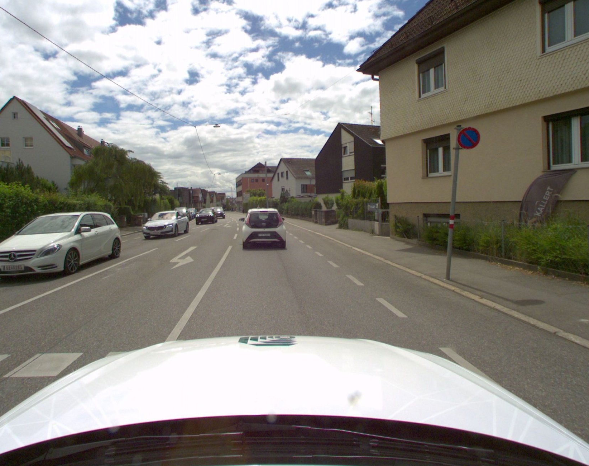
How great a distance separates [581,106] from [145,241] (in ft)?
53.6

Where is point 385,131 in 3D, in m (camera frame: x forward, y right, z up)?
(14.10, 3.56, 4.04)

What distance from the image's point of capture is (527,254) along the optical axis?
25.3ft

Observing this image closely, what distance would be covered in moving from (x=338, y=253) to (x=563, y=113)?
6758 mm

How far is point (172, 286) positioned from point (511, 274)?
6.57m

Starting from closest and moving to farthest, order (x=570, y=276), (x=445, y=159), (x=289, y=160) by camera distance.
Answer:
(x=570, y=276)
(x=445, y=159)
(x=289, y=160)

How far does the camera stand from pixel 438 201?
12.4m

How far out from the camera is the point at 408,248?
1161cm

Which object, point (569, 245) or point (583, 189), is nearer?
point (569, 245)

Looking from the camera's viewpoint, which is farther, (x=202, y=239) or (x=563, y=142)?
(x=202, y=239)

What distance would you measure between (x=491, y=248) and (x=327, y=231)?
12.1 m

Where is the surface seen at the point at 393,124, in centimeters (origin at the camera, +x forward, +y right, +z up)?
(1370, 377, 420)

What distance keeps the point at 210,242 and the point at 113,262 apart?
206 inches

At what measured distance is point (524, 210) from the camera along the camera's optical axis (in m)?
9.66

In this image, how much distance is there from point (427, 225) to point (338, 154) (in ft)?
94.4

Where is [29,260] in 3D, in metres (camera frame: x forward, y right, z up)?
(7.49, -6.10, -0.63)

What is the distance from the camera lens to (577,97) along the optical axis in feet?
28.5

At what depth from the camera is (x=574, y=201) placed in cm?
903

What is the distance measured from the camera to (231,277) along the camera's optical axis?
7.46 metres

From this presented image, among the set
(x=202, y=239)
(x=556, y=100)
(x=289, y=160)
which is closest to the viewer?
(x=556, y=100)

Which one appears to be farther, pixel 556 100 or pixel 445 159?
pixel 445 159

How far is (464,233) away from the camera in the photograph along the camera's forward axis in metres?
9.70

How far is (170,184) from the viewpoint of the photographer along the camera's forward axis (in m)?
40.0
